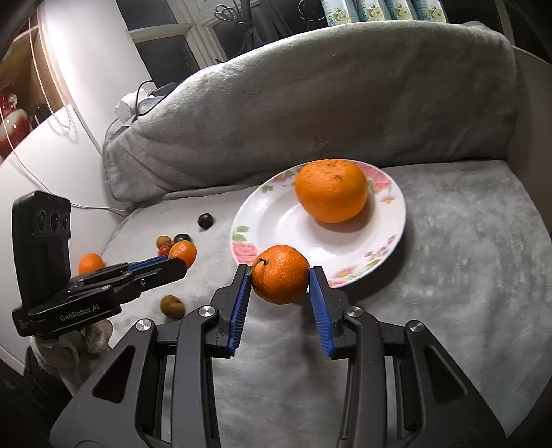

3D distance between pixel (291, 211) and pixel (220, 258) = 10.5 centimeters
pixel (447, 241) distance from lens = 15.2 centimeters
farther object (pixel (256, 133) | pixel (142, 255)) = Pixel (142, 255)
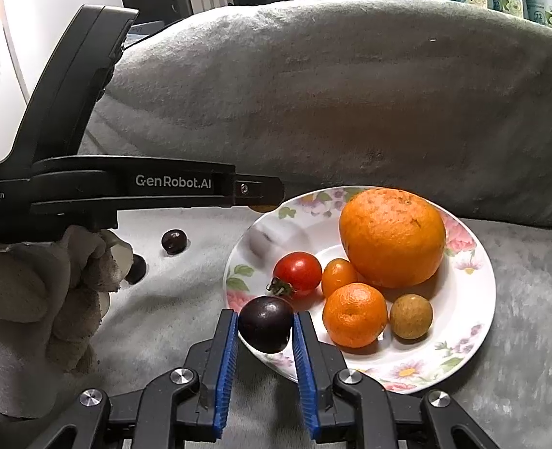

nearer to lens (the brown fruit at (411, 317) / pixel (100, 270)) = Pixel (100, 270)
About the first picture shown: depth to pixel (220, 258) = 25.1 centimeters
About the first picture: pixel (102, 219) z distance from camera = 43.1 centimeters
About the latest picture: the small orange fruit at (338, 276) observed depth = 18.5 centimeters
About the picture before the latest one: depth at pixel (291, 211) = 25.6 centimeters
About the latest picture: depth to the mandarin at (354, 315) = 15.0 centimeters
